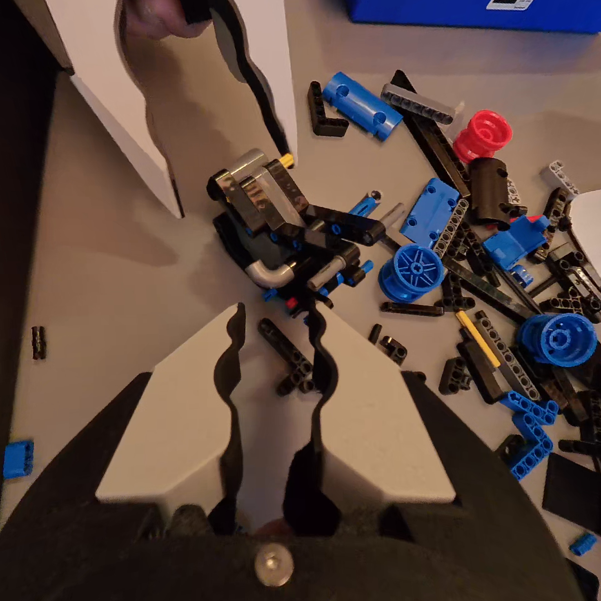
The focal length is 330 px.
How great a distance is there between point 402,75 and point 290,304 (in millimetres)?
216

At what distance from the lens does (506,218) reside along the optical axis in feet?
0.774

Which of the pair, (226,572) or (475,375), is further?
(475,375)

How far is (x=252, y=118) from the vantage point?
236 mm

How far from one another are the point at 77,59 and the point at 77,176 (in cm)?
7.7

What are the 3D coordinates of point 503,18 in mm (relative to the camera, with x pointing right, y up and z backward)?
(171, 237, -327)

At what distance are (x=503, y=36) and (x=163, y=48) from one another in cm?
29.5

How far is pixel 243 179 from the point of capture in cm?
15.7

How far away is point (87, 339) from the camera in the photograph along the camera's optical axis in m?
0.158

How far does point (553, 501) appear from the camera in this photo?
180 mm

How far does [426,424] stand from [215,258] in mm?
149

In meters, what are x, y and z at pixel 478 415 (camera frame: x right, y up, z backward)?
(0.103, -0.069, -0.193)

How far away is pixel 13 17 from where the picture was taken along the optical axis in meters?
0.198

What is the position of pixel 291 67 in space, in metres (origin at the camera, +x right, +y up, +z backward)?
(-0.009, 0.167, -0.262)

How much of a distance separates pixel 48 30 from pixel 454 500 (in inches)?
7.56

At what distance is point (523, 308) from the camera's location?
0.220 meters

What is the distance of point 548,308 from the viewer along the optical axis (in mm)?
229

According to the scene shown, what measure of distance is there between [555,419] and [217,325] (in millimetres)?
203

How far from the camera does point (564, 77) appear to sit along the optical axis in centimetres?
33.5
